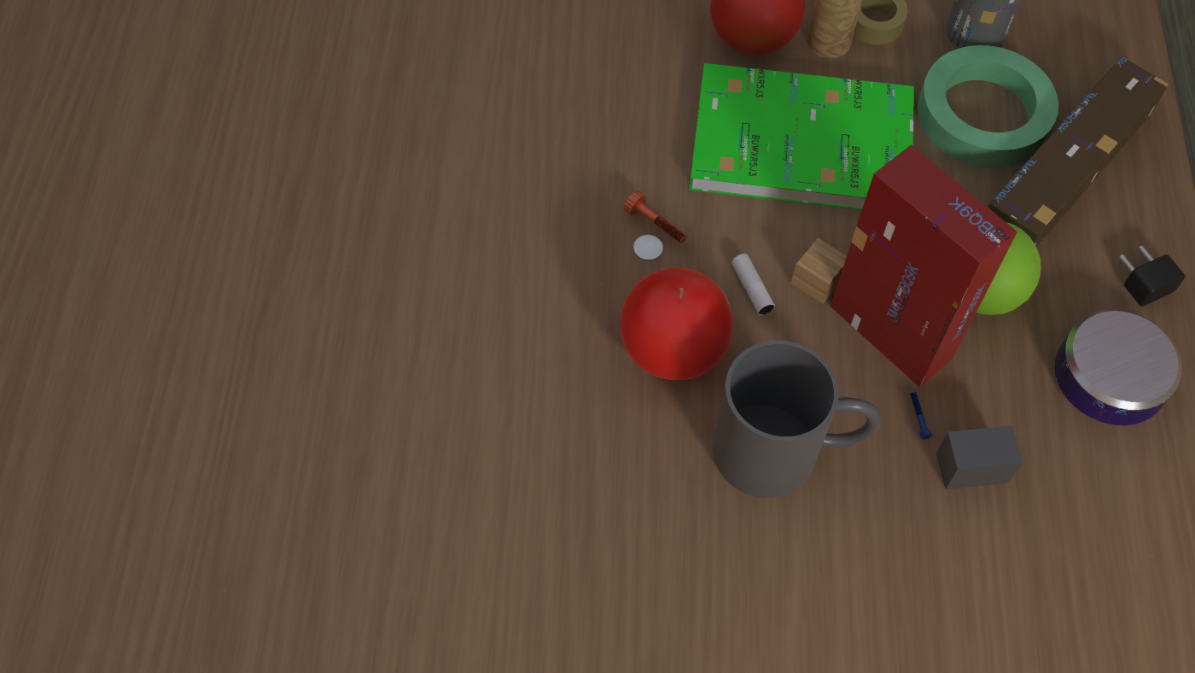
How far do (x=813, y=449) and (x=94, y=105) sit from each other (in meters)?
0.668

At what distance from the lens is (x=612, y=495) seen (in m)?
0.979

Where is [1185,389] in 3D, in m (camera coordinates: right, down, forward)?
(0.445, 0.040, 1.031)

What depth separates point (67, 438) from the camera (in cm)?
99.3

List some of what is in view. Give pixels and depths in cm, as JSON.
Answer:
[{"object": "block", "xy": [979, 457], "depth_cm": 95.9}, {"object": "book", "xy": [796, 135], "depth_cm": 112.2}]

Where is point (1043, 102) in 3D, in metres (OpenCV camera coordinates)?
(0.372, -0.195, 1.135)

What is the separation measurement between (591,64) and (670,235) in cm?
19.3

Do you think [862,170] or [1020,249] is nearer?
[1020,249]

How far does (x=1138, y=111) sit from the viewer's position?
1.109 metres

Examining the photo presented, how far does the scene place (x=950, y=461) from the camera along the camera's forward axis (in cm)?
96.9

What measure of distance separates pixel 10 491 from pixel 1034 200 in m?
0.796

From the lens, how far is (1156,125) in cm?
115.6

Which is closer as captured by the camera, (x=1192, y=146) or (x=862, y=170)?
(x=862, y=170)

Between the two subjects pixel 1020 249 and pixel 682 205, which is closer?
pixel 1020 249

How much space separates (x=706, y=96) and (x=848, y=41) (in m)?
0.141

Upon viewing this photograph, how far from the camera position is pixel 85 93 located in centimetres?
115.1

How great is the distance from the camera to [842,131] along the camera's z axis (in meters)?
1.125

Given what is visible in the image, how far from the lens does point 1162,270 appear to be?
1.053 meters
